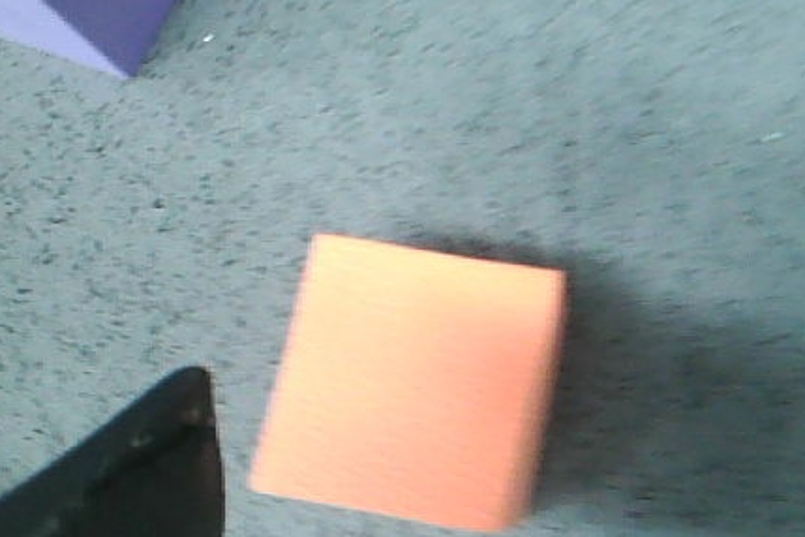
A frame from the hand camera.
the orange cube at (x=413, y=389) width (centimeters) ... 6.1
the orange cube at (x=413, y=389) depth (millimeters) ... 206
